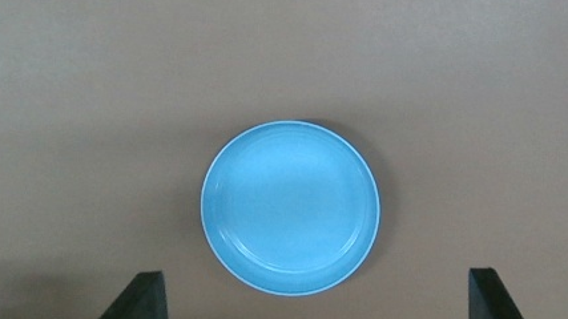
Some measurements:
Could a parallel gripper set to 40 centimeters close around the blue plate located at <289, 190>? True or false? true
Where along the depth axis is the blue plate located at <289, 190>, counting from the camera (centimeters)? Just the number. 58.3
